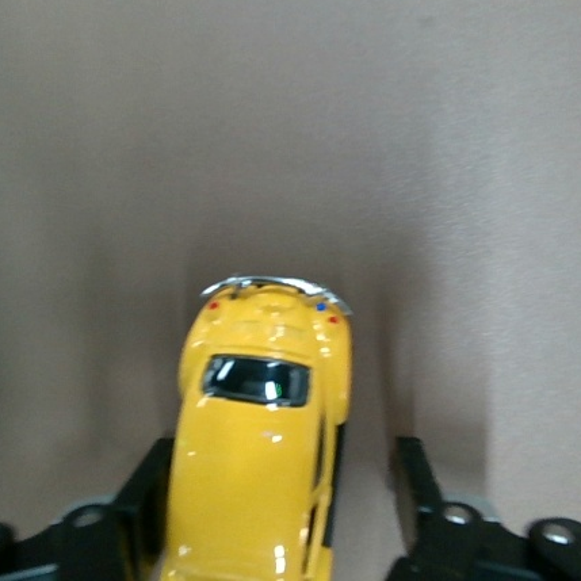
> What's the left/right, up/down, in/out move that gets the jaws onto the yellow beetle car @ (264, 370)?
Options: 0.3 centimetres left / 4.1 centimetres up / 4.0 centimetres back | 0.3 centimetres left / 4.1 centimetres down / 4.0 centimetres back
0.3 centimetres left / 4.1 centimetres up / 4.0 centimetres back
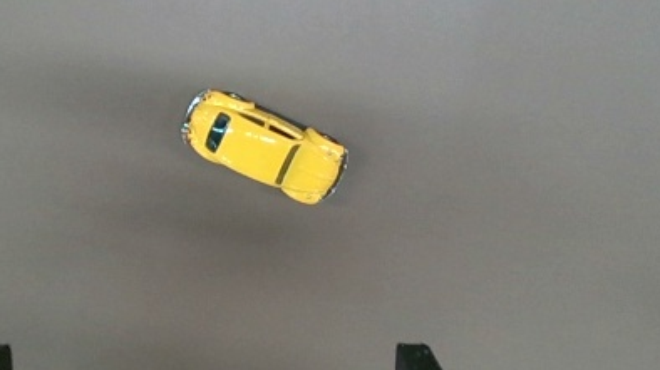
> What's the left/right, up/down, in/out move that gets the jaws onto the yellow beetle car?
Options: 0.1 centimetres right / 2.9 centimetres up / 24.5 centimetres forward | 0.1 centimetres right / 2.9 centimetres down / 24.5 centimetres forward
0.1 centimetres right / 2.9 centimetres up / 24.5 centimetres forward
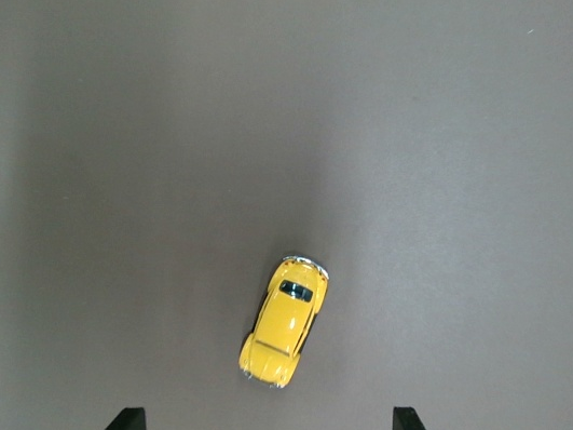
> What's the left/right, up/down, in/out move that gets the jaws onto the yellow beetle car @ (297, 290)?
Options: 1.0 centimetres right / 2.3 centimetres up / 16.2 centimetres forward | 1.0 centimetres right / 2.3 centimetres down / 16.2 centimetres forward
1.0 centimetres right / 2.3 centimetres up / 16.2 centimetres forward
